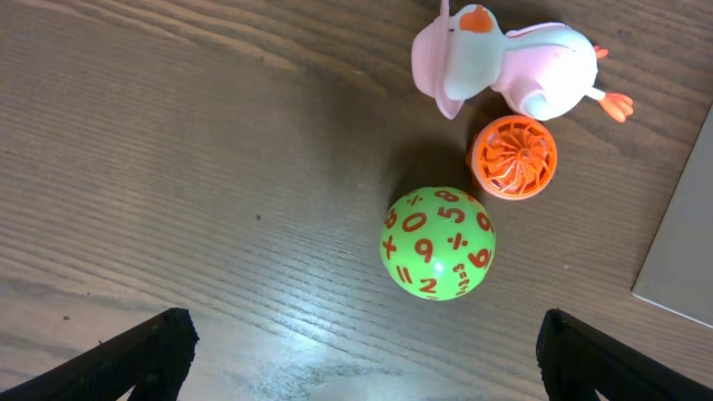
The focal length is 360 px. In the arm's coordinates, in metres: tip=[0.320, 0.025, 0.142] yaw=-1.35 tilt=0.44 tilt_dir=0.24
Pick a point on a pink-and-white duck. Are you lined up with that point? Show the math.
Pink-and-white duck: at (502, 67)
Spot straight below the gripper: (359, 247)
Gap right in the picture ≈ 0.080 m
Gap up in the picture ≈ 0.109 m
Picture right, in the arm's axes = (cos(yaw), sin(yaw)) = (cos(-1.35), sin(-1.35)) = (0.219, -0.976)
Picture up, in the arm's axes = (-sin(yaw), cos(yaw)) = (0.976, 0.219)
Move = gap right * picture right + gap up * picture up = 0.080 * (0.219, -0.976) + 0.109 * (0.976, 0.219) = (0.124, -0.054) m
Goal = tip + move = (0.320, 0.025) + (0.124, -0.054) = (0.444, -0.029) m
Length of the move = sqrt(0.124^2 + (-0.054)^2) = 0.135 m
Lined up (within 0.02 m)? 0.135 >= 0.02, so no
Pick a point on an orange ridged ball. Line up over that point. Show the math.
Orange ridged ball: at (513, 158)
Spot straight below the gripper: (359, 247)
Gap right in the picture ≈ 0.092 m
Gap up in the picture ≈ 0.059 m
Picture right, in the arm's axes = (cos(yaw), sin(yaw)) = (cos(-1.35), sin(-1.35)) = (0.219, -0.976)
Picture up, in the arm's axes = (-sin(yaw), cos(yaw)) = (0.976, 0.219)
Move = gap right * picture right + gap up * picture up = 0.092 * (0.219, -0.976) + 0.059 * (0.976, 0.219) = (0.078, -0.077) m
Goal = tip + move = (0.320, 0.025) + (0.078, -0.077) = (0.398, -0.052) m
Length of the move = sqrt(0.078^2 + (-0.077)^2) = 0.110 m
Lined up before moving (within 0.02 m)? 0.110 >= 0.02, so no
